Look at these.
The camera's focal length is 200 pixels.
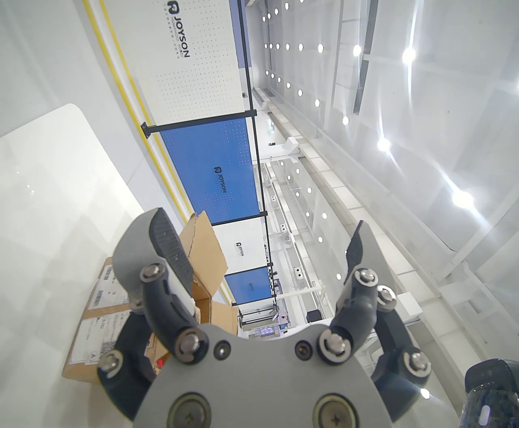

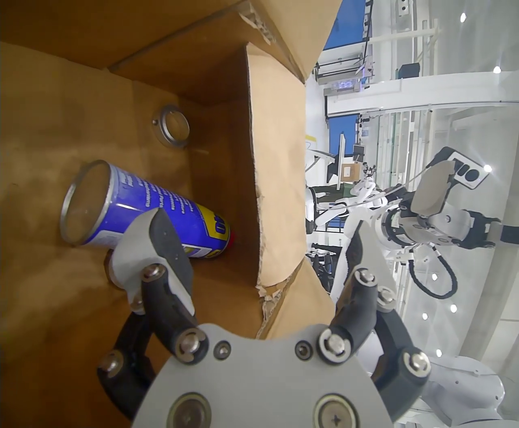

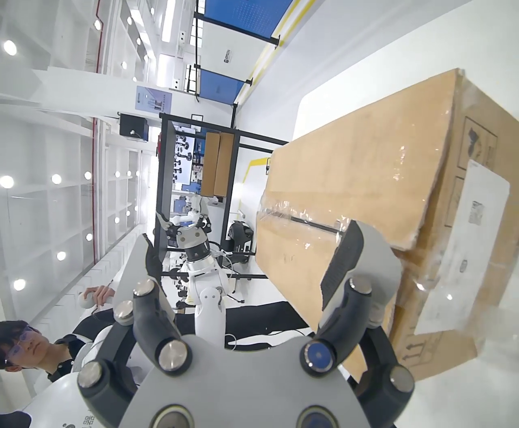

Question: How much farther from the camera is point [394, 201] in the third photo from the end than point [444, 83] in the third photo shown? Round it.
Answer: 25 ft.

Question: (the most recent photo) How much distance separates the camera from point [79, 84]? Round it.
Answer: Approximately 9 ft.

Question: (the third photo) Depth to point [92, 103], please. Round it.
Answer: Approximately 10 ft.

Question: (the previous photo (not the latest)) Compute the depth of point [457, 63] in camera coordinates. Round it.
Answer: Approximately 16 ft.

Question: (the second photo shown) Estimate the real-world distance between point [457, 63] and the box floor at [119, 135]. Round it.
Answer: Approximately 28 ft.

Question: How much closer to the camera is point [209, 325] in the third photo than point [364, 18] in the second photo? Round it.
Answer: 7 ft.

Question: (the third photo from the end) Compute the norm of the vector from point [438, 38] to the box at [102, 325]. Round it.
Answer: Approximately 28 ft.

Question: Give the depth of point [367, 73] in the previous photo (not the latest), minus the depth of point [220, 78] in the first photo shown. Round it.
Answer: 11 ft.

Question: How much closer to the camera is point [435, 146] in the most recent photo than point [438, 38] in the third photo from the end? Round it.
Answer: 15 ft.

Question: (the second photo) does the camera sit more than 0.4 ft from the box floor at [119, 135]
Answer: Yes.

